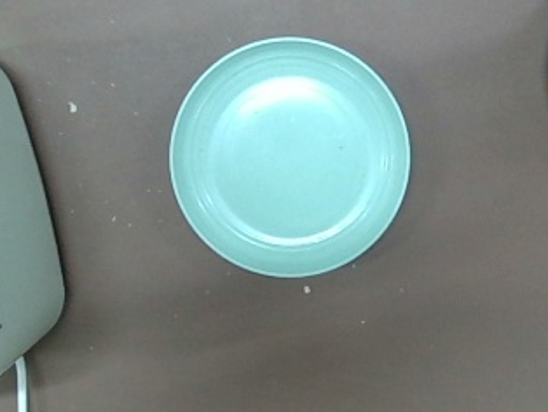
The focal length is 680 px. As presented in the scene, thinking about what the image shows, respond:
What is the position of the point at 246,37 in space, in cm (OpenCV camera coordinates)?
(-2.2, -14.2, 56.7)

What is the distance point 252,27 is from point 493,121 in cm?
22.1

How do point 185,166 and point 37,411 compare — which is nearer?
point 185,166

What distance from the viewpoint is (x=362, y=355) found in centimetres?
60.4

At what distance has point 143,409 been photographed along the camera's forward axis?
61.6 cm

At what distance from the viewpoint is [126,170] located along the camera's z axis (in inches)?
23.09

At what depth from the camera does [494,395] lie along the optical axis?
60.6 centimetres

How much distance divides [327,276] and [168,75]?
8.66 inches

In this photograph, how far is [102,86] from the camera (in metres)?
0.577

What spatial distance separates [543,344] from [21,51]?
520 mm

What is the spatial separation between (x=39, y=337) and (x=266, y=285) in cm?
18.8

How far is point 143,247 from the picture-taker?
59.5cm

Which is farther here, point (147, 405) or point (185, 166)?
point (147, 405)

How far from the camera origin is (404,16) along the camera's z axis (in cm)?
56.0

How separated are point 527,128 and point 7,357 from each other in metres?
0.445

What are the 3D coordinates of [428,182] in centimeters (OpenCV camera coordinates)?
(13.4, -2.1, 58.0)

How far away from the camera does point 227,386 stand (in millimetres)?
611

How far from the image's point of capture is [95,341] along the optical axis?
0.608 metres

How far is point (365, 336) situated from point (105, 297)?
230 mm

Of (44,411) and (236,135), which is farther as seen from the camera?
(44,411)

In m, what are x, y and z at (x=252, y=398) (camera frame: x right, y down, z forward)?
(-0.019, 0.171, 0.612)
